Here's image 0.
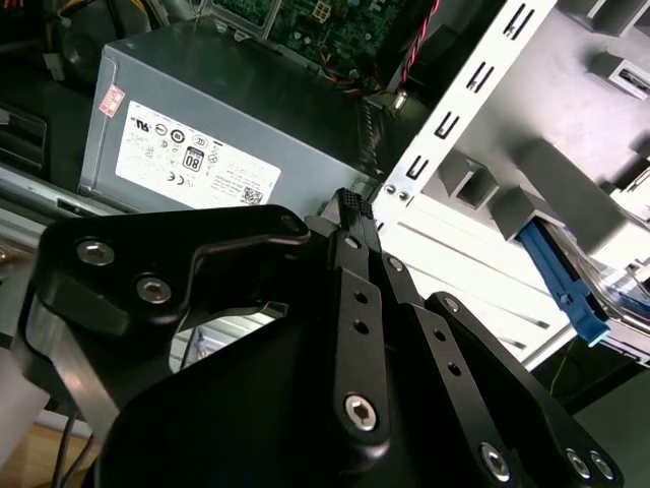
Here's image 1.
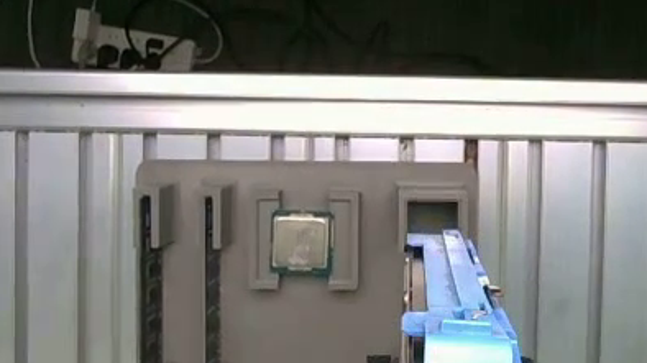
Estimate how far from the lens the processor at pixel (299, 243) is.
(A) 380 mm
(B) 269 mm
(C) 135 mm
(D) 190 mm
(A)
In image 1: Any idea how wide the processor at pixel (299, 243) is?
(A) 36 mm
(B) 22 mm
(A)
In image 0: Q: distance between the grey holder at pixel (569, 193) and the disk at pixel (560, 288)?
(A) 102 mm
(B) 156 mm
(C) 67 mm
(C)
